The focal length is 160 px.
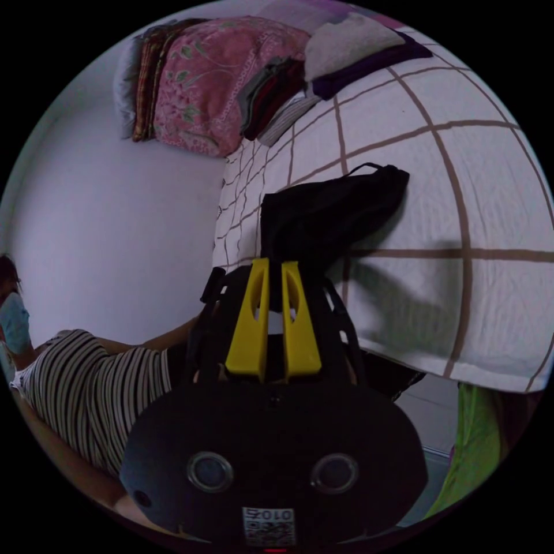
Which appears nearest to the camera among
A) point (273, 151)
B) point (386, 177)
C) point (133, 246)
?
point (386, 177)

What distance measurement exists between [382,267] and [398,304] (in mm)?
81

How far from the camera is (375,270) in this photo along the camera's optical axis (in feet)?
0.969

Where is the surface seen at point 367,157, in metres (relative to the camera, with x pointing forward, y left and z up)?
(0.279, -0.221, 0.296)

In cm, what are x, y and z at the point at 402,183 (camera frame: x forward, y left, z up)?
(22.3, -25.2, 19.4)

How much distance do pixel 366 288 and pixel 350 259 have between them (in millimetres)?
77

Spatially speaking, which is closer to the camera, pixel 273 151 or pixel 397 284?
pixel 397 284

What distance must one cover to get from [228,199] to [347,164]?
117.5 cm

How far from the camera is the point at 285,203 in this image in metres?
0.477

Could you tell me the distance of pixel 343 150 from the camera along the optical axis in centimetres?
33.8

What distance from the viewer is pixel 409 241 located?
233 mm

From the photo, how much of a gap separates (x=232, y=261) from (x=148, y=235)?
31.04 inches

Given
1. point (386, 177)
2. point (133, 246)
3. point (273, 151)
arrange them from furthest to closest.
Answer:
point (133, 246) → point (273, 151) → point (386, 177)

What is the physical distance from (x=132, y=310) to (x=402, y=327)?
1.607 meters

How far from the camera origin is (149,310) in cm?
109.5

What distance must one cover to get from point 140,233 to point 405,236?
1.595m

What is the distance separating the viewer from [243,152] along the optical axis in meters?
1.122

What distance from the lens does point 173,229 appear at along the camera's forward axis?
3.910 ft

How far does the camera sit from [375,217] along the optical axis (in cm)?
26.3

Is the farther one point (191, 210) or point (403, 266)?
point (191, 210)

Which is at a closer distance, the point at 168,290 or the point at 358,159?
the point at 358,159

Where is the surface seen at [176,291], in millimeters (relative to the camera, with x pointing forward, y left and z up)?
(1235, 840, -80)

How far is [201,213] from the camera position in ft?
4.358
